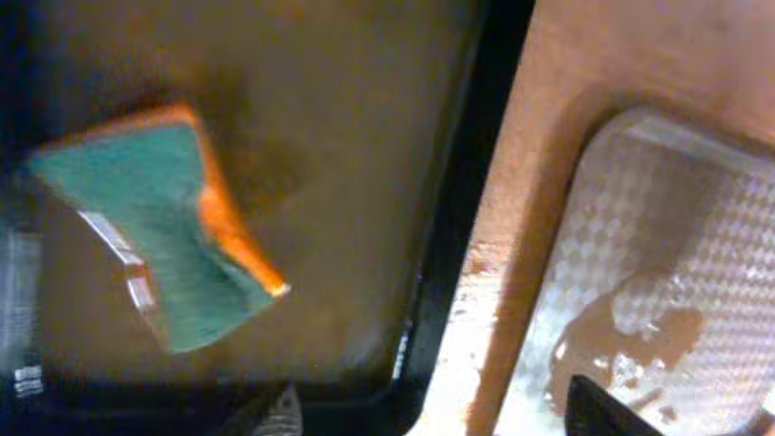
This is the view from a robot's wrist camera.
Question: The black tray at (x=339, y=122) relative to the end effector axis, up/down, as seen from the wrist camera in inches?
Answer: up by 1.2

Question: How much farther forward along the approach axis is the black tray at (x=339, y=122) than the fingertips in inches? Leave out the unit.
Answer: 5.9

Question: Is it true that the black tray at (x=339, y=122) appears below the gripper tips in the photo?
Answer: no

